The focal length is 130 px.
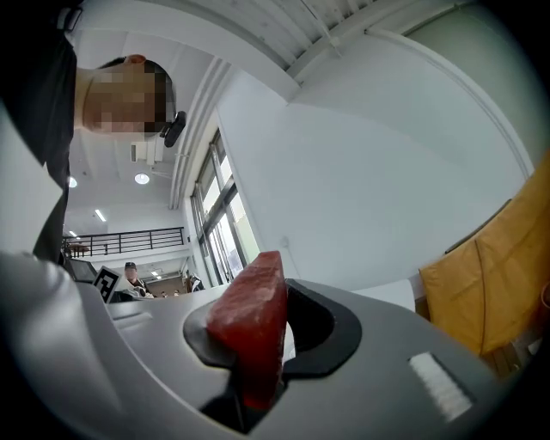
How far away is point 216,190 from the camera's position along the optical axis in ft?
9.456

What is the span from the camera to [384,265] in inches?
25.69

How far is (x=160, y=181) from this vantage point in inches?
151.97

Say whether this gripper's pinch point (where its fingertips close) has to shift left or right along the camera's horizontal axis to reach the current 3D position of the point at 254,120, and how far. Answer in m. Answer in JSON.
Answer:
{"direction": "left", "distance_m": 0.271}

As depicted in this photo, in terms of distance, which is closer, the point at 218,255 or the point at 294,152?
the point at 294,152

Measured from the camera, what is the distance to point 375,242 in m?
0.698

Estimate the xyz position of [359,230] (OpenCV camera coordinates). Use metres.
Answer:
(0.546, 0.099, 0.765)

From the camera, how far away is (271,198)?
50.24 inches

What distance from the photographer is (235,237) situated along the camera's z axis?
2318 millimetres

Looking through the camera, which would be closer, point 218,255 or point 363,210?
point 363,210

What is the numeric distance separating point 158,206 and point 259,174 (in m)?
5.371

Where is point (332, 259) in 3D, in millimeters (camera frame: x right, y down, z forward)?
(415, 332, 898)

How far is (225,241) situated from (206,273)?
201.3 centimetres

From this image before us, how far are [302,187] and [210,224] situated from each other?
2.835m

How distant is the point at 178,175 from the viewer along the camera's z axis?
3.677m

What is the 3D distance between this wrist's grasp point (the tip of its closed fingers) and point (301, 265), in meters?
1.078

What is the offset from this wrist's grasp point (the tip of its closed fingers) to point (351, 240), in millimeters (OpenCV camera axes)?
(518, 114, 694)

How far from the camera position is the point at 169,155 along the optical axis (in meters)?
3.264

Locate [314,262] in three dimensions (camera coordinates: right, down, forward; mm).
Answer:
(311, 382, 996)

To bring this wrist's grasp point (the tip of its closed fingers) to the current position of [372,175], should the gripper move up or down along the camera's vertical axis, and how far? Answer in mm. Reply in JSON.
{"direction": "up", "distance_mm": 306}

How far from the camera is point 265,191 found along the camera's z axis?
1.338 m

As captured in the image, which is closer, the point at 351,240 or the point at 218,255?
the point at 351,240

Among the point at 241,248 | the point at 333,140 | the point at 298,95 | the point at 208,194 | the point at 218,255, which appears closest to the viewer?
the point at 333,140

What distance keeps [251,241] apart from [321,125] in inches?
72.29

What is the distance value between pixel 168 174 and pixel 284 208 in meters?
4.678

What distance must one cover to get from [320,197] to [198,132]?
3.752 metres

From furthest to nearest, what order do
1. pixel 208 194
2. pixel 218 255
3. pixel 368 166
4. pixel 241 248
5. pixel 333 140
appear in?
pixel 208 194 → pixel 218 255 → pixel 241 248 → pixel 333 140 → pixel 368 166
